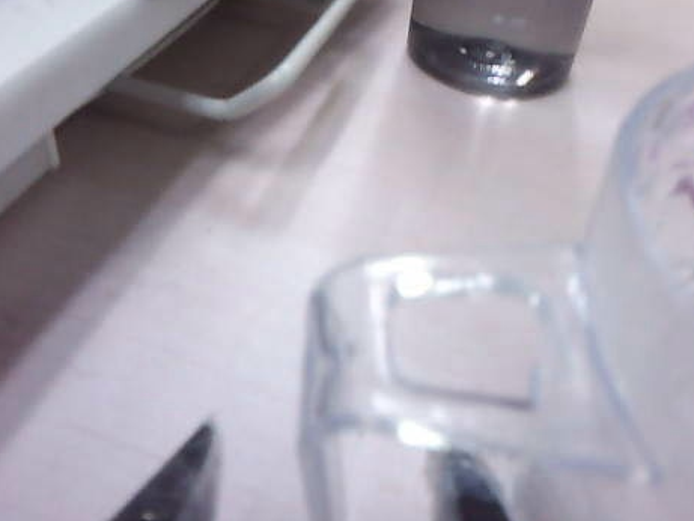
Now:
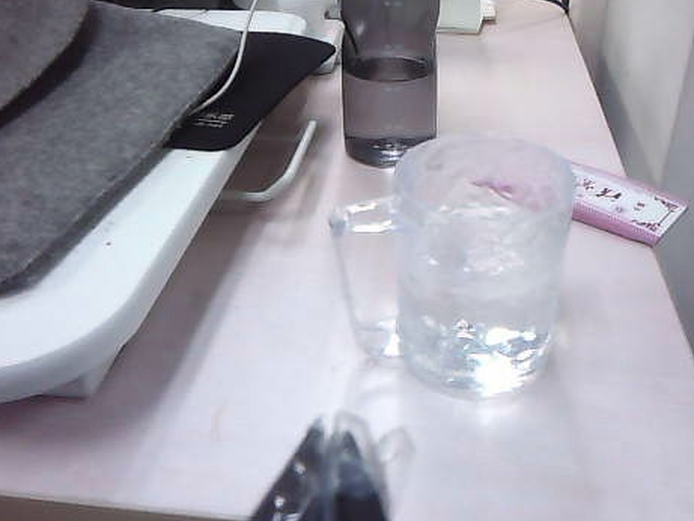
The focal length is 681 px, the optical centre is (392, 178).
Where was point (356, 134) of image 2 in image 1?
[431, 23]
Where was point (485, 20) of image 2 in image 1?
out of view
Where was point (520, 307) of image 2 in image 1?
out of view
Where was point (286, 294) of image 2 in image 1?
[212, 356]
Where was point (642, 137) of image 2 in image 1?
out of view
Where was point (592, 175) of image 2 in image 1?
out of view
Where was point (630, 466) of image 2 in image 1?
out of view
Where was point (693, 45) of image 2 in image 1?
out of view
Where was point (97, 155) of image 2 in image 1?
out of view
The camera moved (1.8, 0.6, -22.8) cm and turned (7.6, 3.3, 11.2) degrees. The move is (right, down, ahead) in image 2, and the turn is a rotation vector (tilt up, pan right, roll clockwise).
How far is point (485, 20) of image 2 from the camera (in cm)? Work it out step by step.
In image 1: out of view, so can't triangulate
Depth by eye ≈ 80.7 cm
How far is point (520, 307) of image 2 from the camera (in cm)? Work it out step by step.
In image 1: out of view, so can't triangulate
Depth by eye ≈ 28.9 cm
